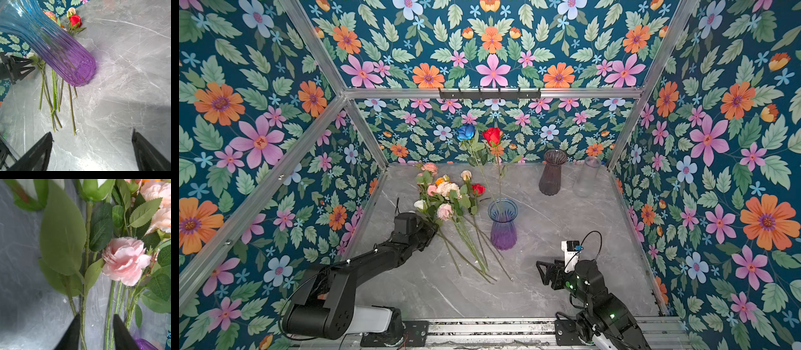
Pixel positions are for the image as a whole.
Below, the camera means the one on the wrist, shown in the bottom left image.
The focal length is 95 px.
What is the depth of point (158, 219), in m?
0.147
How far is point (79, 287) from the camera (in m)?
0.118
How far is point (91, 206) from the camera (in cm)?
11.2
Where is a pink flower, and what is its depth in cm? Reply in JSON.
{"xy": [124, 260], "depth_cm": 12.7}
